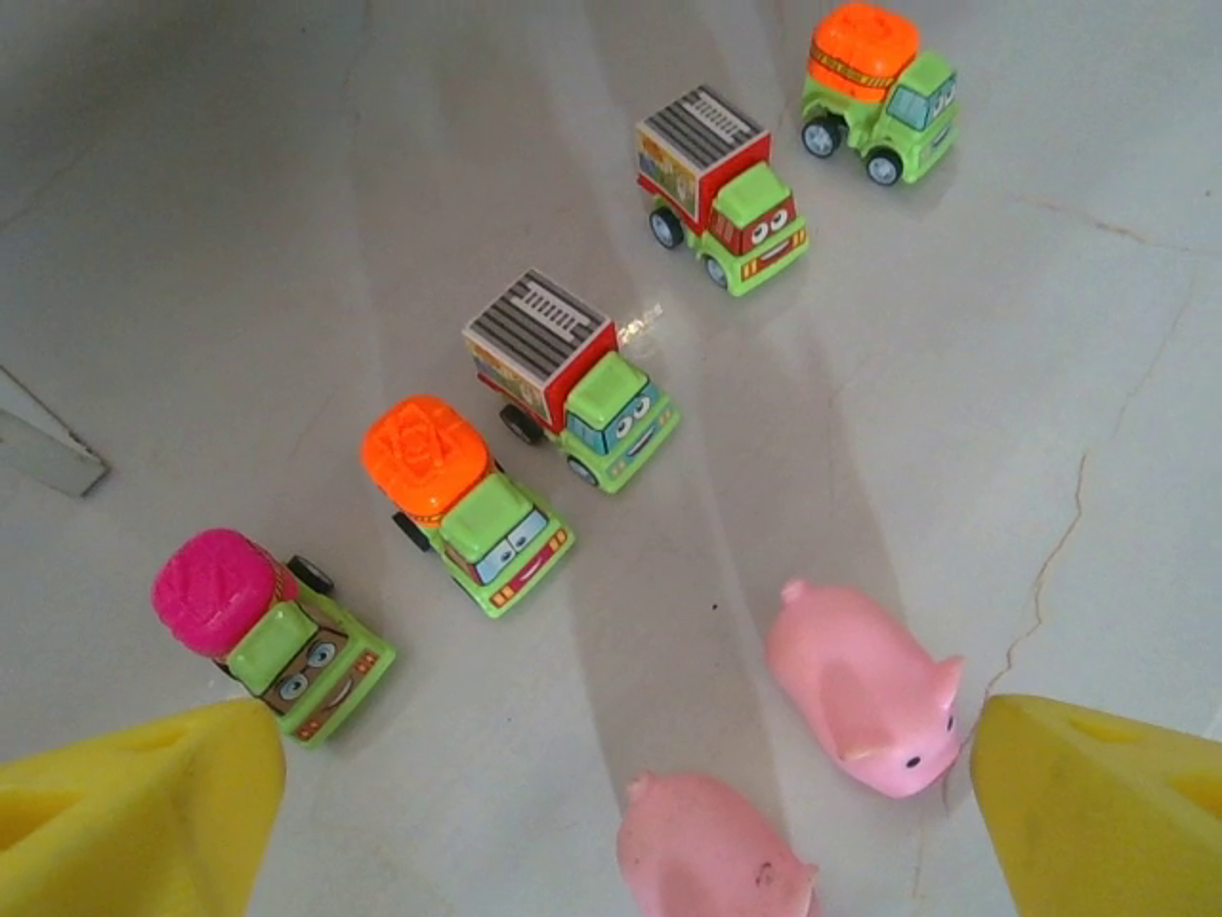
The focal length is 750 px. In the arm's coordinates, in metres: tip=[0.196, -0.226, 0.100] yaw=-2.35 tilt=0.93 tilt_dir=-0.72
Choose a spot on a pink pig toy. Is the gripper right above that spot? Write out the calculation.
Pink pig toy: pixel (871, 696)
Going straight down, the gripper lands at: (652, 778)
Gap right in the image: about 0.045 m
Gap up in the image: about 0.014 m
Image right, in the arm's axes = (cos(yaw), sin(yaw)) = (cos(-2.35), sin(-2.35)) = (-0.703, -0.711)
Image up, in the arm's axes = (-sin(yaw), cos(yaw)) = (0.711, -0.703)
Move = gap right * image right + gap up * image up = 0.045 * (-0.703, -0.711) + 0.014 * (0.711, -0.703) = (-0.022, -0.042) m
Target = tip + move = (0.196, -0.226) + (-0.022, -0.042) = (0.174, -0.268) m
Distance to move = sqrt((-0.022)^2 + (-0.042)^2) = 0.047 m
Lined up (within 0.02 m)? 0.047 >= 0.02, so no
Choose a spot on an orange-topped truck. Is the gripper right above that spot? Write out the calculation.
Orange-topped truck: pixel (875, 94)
Going straight down, the gripper lands at: (652, 778)
Gap right in the image: about 0.073 m
Gap up in the image: about 0.185 m
Image right, in the arm's axes = (cos(yaw), sin(yaw)) = (cos(-2.35), sin(-2.35)) = (-0.703, -0.711)
Image up, in the arm's axes = (-sin(yaw), cos(yaw)) = (0.711, -0.703)
Move = gap right * image right + gap up * image up = 0.073 * (-0.703, -0.711) + 0.185 * (0.711, -0.703) = (0.080, -0.182) m
Target = tip + move = (0.196, -0.226) + (0.080, -0.182) = (0.276, -0.408) m
Distance to move = sqrt(0.080^2 + (-0.182)^2) = 0.199 m
Lined up (within 0.02 m)? 0.199 >= 0.02, so no
